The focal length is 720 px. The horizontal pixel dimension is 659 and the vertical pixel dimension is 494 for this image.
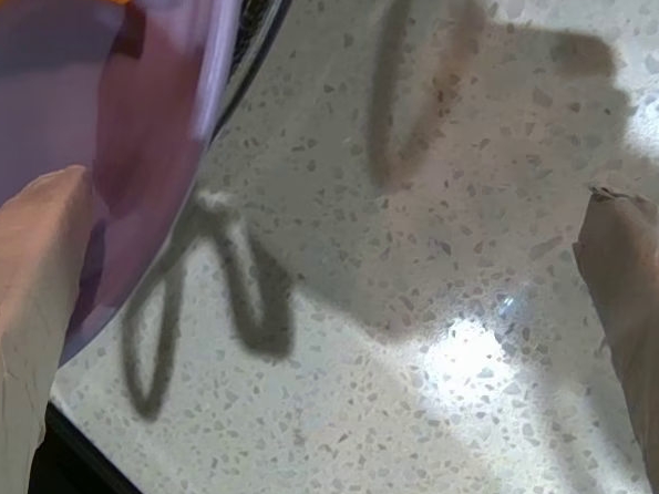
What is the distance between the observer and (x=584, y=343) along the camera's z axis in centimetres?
18.9

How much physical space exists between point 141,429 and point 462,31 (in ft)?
0.543

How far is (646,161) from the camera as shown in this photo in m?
0.172

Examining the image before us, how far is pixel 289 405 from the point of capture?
21.9cm

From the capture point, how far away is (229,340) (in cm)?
21.9

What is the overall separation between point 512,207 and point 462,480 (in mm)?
83

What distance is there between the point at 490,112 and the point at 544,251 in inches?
1.50

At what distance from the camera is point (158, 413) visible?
23.7 cm

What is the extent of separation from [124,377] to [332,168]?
105 millimetres

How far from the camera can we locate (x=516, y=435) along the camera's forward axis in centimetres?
20.2

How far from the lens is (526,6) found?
0.549ft

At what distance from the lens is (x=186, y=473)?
0.242 metres

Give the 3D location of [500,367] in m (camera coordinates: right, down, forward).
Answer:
(0.046, 0.032, 0.197)

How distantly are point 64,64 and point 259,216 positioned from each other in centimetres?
7.2

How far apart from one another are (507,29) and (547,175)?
0.120 feet

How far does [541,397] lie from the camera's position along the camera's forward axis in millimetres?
197

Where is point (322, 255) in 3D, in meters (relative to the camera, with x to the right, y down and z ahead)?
(-0.002, 0.002, 0.201)

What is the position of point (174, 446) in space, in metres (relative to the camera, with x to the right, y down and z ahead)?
(-0.053, 0.068, 0.240)
